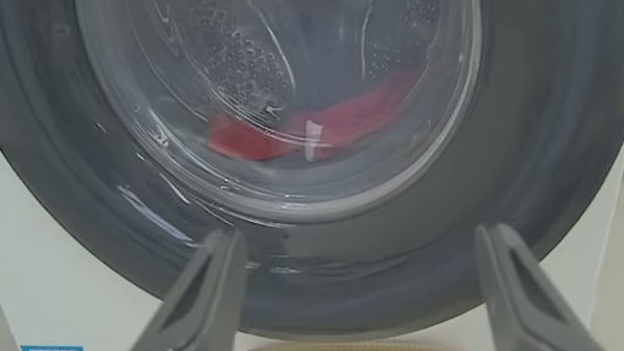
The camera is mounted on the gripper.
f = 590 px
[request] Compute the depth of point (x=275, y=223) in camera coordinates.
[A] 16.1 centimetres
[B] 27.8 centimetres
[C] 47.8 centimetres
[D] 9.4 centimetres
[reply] C
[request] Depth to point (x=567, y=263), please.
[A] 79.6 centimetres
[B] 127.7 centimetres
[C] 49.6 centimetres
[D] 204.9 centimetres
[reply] C
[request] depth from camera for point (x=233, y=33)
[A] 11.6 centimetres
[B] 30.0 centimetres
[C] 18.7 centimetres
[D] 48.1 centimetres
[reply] D
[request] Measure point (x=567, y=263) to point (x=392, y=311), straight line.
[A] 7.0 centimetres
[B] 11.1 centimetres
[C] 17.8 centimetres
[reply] C
